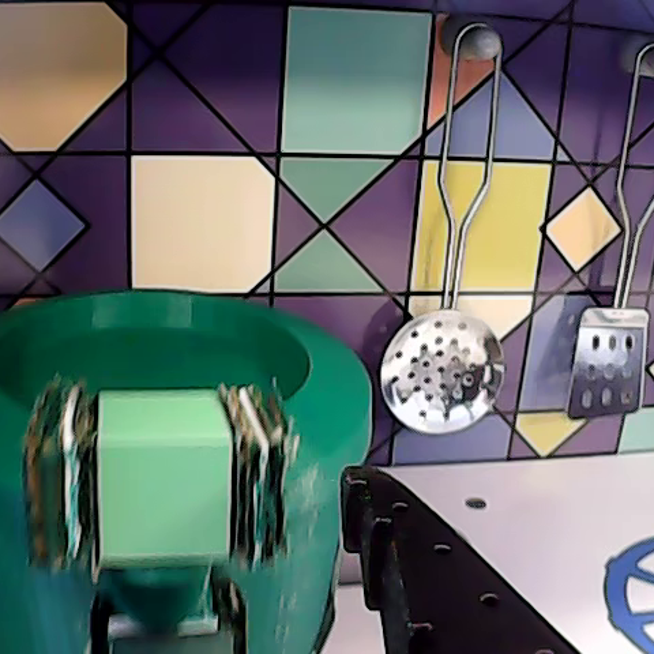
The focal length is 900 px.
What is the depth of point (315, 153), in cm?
33.0
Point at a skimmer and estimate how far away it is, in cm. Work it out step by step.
Location: (442, 369)
Endpoints: (430, 434), (502, 47)
Size in the image = √((502 - 430)² + (434 - 47)²) = 394 px
Physical size ≈ 15.4 cm
Depth = focal length × physical size / size in the image = 900 × 15.4 / 394 = 35.2 cm
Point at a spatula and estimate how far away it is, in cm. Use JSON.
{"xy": [609, 360], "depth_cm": 37.3}
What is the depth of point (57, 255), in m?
0.33
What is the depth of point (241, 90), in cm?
31.6
